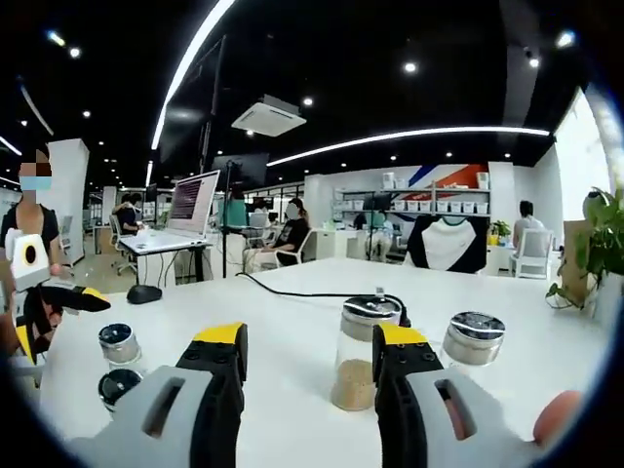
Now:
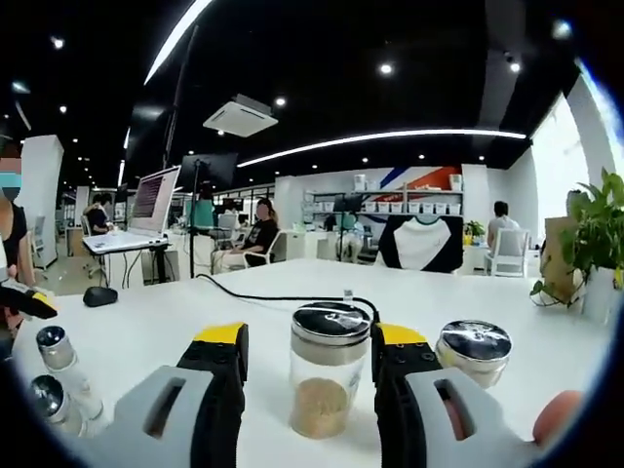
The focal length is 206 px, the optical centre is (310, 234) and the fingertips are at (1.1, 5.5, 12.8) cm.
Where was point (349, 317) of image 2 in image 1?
[385, 307]
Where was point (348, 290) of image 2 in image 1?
[380, 287]
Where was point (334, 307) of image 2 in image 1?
[372, 300]
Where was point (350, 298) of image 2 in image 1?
[382, 295]
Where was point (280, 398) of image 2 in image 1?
[321, 378]
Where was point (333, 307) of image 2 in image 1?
[371, 300]
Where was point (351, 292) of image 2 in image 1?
[382, 289]
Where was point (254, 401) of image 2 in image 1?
[300, 380]
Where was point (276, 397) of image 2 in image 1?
[317, 377]
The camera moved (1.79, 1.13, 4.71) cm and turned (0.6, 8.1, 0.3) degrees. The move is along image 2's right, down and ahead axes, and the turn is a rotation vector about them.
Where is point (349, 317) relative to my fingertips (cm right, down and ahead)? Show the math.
In image 1: (385, 307)
Lens distortion: too large to triangulate
Depth by eye ≈ 12.8 cm
Right of the camera ≈ 2.6 cm
Down from the camera ≈ 5.6 cm
Offset = (right, down, depth) - fingertips = (2.6, 5.6, 12.8) - (1.1, 5.5, 12.8) = (1.5, 0.1, 0.0) cm
Between the fingers? yes
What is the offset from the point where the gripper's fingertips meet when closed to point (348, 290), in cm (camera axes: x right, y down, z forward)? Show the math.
In image 1: (380, 287)
Lens distortion: small
Corrected for the turn = (380, 287) rotated by (-0.6, -8.1, -0.3) degrees = (349, 287)
Parallax in y = 287 - 290 = -3 px, too small to triangulate
Depth by eye ≈ 33.6 cm
Right of the camera ≈ 6.5 cm
Down from the camera ≈ 9.5 cm
Offset = (right, down, depth) - fingertips = (6.5, 9.5, 33.6) - (1.1, 5.5, 12.8) = (5.4, 4.0, 20.8) cm
Between the fingers? no
